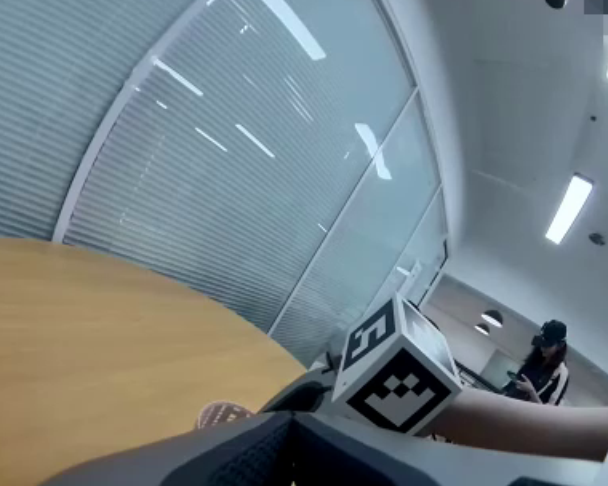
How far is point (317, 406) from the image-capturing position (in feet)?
0.591

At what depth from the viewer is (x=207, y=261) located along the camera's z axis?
938mm

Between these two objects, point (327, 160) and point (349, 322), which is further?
point (349, 322)

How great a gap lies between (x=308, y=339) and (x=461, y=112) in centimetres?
247.4

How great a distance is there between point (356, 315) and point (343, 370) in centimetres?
204.6

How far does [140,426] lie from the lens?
0.683ft

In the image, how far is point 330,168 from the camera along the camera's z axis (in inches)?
48.43

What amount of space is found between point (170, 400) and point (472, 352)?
558.6cm

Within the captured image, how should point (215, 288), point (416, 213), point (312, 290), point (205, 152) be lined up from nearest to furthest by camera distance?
1. point (205, 152)
2. point (215, 288)
3. point (312, 290)
4. point (416, 213)

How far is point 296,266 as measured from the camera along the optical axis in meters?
1.317

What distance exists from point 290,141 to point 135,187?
2.056ft

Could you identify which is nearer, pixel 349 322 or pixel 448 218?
pixel 349 322

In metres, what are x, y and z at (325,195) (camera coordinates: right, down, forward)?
(0.112, -0.247, 1.278)

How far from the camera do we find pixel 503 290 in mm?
3128

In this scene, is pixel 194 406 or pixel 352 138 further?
pixel 352 138

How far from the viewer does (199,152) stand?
787 mm

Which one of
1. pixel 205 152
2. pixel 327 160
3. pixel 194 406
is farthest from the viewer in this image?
pixel 327 160

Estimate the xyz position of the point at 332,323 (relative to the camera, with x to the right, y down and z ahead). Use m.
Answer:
(0.227, 0.634, 1.830)

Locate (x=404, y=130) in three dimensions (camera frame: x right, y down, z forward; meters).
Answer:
(0.651, -0.761, 1.537)

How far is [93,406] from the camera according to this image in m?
0.190

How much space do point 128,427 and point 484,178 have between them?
400.3cm

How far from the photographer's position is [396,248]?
2096mm

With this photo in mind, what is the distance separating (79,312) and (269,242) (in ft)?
2.774
